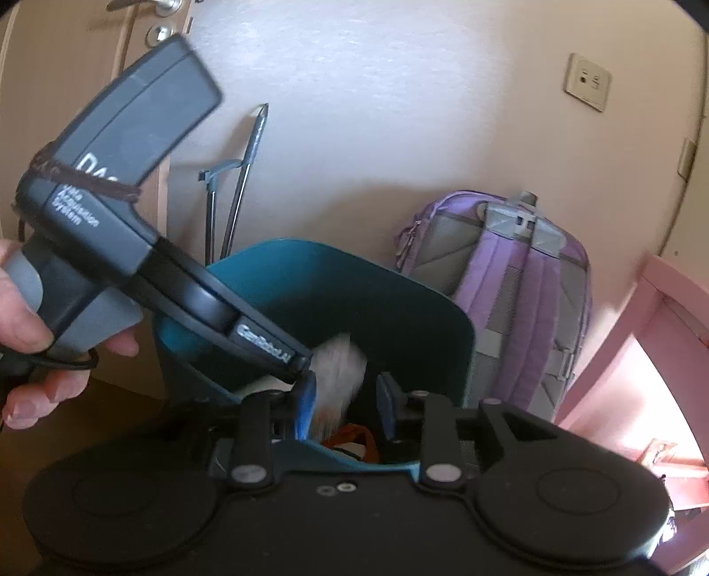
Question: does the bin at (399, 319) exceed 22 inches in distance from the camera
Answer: no

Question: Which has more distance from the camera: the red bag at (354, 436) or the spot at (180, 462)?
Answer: the red bag at (354, 436)

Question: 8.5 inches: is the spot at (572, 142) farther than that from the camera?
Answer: yes

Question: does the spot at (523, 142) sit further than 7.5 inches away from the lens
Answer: yes

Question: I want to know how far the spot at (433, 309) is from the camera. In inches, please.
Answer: 12.8 inches

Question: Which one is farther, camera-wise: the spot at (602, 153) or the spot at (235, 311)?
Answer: the spot at (602, 153)

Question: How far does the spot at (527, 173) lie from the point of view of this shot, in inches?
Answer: 18.3 inches

